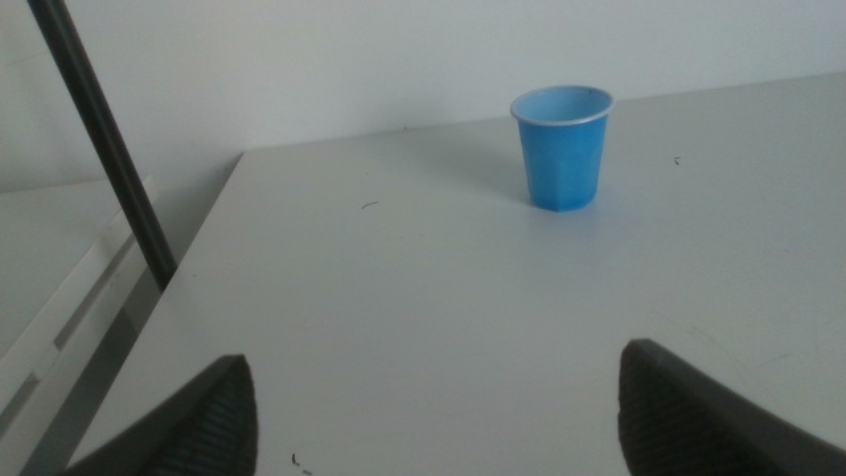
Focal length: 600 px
Is the dark slanted pole at <107, 146> positioned to the left or right of the gripper in this frame?
A) left
B) right

A) left

How far ahead, along the approach direction, is the dark slanted pole at <107, 146> from the gripper fingers?
A) 303 millimetres
B) 105 millimetres
C) 178 millimetres

A) 303 millimetres

